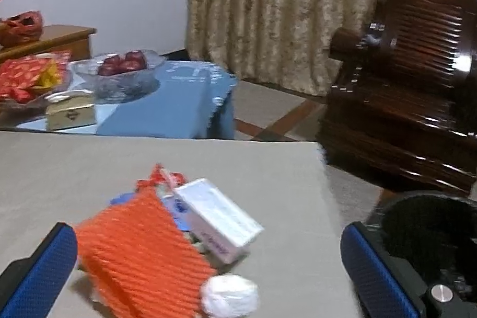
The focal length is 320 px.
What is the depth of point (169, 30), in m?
2.57
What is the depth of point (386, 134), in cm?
123.3
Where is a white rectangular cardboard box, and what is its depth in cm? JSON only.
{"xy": [218, 219], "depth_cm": 35.8}
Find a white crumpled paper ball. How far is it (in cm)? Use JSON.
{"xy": [229, 297], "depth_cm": 31.3}
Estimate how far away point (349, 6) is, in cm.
187.0
